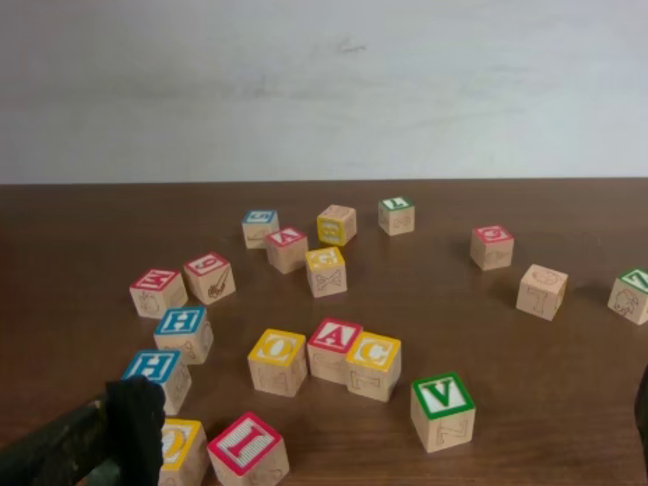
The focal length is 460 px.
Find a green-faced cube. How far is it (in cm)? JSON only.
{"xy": [443, 405], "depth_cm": 26.4}
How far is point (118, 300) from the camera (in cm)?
40.6
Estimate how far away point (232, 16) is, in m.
0.53
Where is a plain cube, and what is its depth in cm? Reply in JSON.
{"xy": [545, 281], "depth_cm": 36.7}
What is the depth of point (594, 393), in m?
0.31
